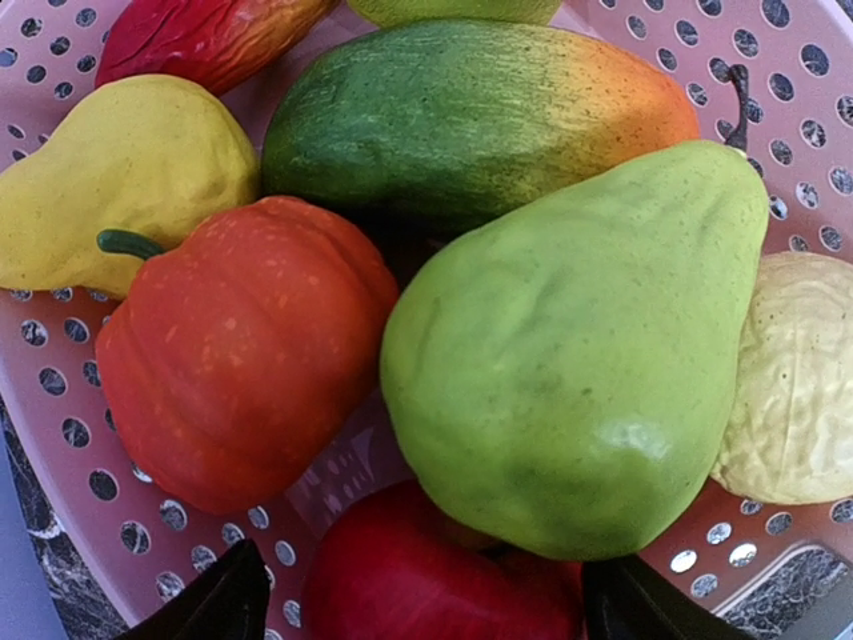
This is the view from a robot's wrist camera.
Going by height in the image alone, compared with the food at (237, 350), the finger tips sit lower.
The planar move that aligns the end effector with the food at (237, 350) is 0.033 m to the left and 0.052 m up.
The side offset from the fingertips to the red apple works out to 0.005 m to the left.
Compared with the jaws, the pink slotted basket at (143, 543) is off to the left.
